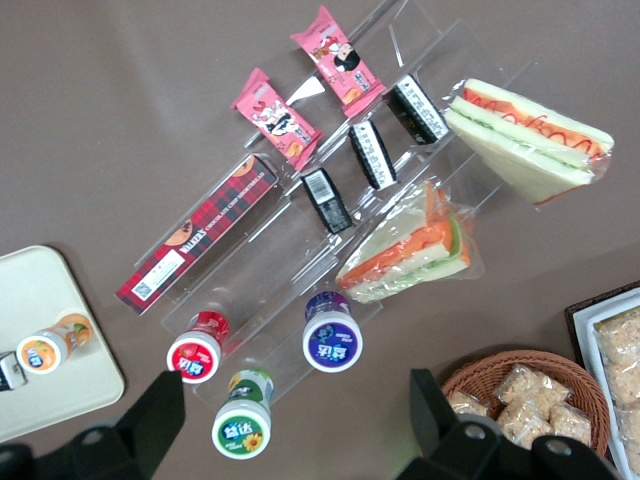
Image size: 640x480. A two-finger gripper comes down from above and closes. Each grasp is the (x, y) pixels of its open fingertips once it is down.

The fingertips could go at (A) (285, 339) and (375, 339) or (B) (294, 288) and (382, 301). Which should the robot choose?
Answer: A

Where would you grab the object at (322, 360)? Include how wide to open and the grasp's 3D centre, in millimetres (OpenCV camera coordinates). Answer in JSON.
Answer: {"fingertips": [[293, 337], [368, 326]], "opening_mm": 74, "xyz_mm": [7, 89, 378]}

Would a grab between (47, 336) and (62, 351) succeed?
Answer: No

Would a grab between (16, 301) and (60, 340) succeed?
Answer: No

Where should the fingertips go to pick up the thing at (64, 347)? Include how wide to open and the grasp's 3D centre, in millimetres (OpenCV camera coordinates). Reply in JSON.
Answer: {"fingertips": [[34, 323], [72, 364]], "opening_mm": 74, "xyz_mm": [-369, 142, 521]}

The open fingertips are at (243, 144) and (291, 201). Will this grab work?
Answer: No

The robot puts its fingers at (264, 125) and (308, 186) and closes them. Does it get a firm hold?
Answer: No

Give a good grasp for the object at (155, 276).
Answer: [[183, 215], [220, 250]]

